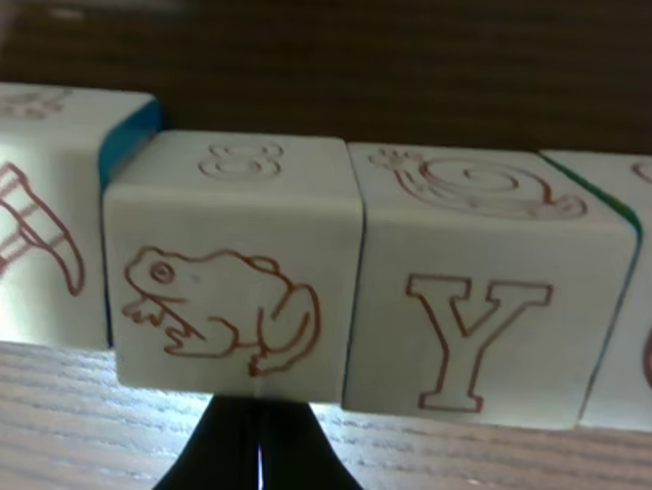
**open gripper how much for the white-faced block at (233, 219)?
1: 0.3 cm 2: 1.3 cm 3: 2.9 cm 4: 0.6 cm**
3

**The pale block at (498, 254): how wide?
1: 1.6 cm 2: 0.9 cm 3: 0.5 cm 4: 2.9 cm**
4

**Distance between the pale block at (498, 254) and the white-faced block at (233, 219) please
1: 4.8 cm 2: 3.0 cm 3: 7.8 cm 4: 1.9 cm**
2

